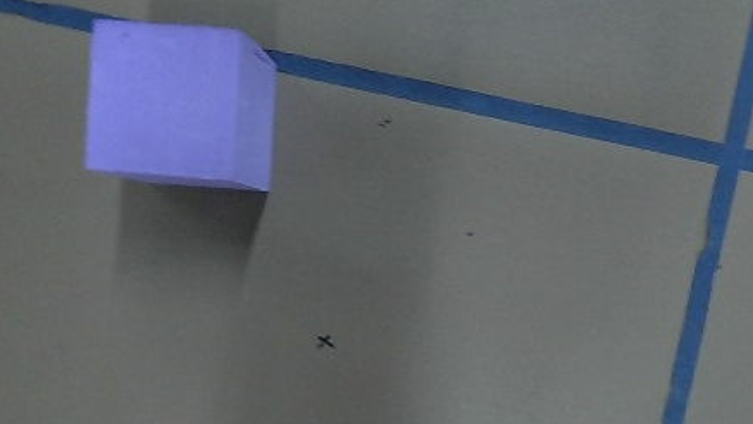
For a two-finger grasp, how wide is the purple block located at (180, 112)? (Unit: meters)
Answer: 0.079 meters.
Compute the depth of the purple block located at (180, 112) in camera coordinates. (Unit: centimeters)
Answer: 31.1 centimeters.
